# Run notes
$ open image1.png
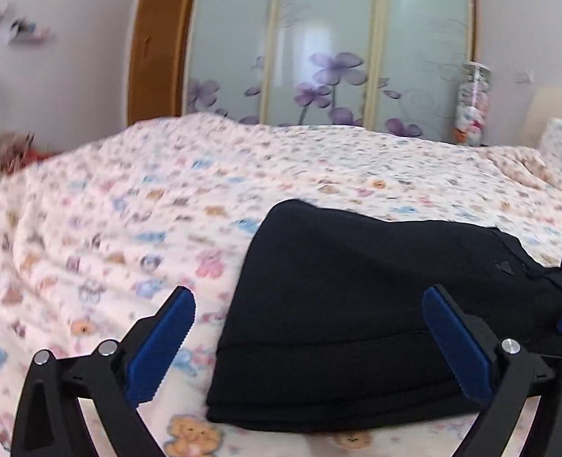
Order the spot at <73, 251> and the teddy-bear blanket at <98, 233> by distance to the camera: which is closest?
spot at <73, 251>

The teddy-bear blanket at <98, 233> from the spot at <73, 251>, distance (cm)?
5.6

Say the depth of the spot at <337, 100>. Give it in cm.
201.1

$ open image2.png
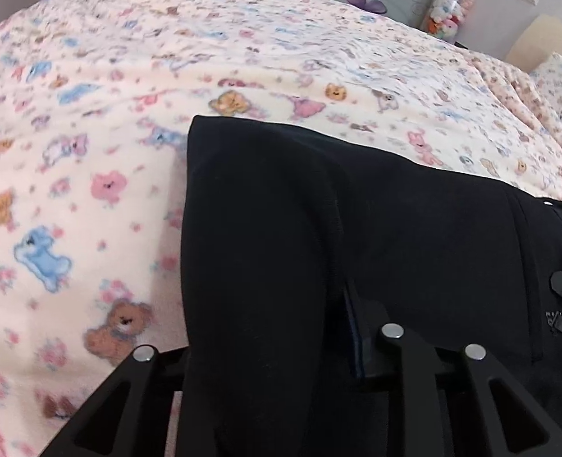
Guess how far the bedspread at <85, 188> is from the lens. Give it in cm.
15.1

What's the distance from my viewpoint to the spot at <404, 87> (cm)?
36.1

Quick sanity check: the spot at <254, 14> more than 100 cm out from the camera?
No

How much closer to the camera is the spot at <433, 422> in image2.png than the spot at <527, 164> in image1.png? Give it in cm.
77.5

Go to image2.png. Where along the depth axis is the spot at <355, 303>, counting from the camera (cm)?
9.5

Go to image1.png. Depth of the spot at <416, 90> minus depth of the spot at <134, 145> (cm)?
119.0

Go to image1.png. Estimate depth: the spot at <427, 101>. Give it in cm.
189.4

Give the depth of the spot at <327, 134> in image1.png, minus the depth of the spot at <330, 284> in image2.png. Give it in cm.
103.8

